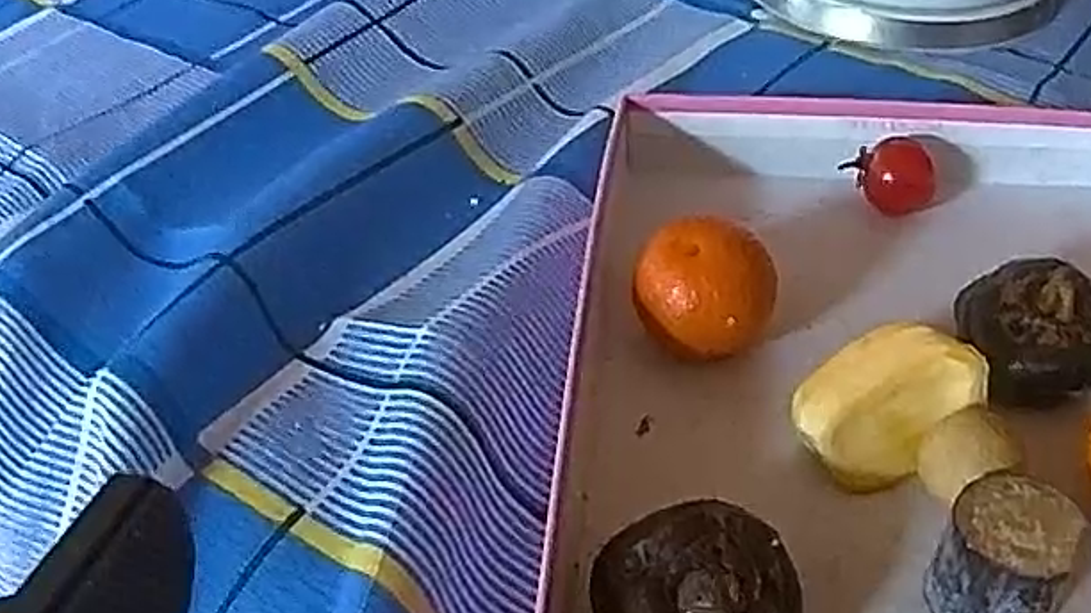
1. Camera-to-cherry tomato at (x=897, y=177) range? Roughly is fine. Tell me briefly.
Roughly 353 mm from the viewpoint.
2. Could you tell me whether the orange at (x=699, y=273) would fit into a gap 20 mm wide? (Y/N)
N
